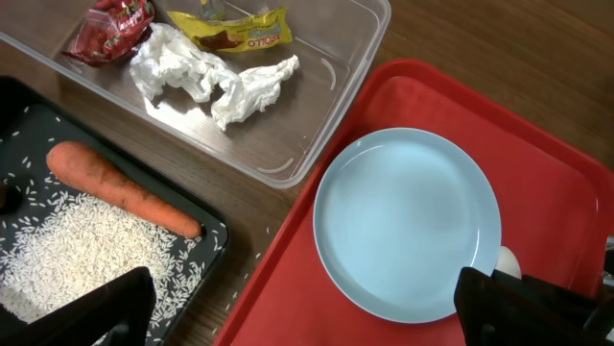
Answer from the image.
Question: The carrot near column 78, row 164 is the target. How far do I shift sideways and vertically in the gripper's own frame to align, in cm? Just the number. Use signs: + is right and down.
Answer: -20.4, 4.1

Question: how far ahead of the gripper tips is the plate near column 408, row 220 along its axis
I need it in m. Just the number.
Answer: 0.194

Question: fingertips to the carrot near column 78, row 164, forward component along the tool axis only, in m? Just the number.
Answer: 0.179

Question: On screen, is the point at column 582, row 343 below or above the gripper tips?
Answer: below

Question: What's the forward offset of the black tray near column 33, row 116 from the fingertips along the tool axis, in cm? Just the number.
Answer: 23.6

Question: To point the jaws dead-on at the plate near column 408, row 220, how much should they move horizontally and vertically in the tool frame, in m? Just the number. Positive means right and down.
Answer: 0.103, 0.110

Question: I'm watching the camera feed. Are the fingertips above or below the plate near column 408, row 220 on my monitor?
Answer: below

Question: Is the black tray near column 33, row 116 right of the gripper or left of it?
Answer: left

